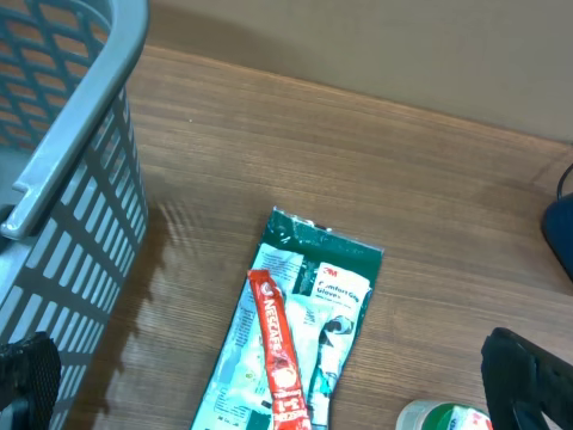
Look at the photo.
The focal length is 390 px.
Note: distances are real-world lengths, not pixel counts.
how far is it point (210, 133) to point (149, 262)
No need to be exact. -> 18 cm
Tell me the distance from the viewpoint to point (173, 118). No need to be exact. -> 50 cm
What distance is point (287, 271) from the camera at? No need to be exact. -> 43 cm
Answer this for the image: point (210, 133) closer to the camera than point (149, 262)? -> No
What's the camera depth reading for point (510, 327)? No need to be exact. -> 45 cm
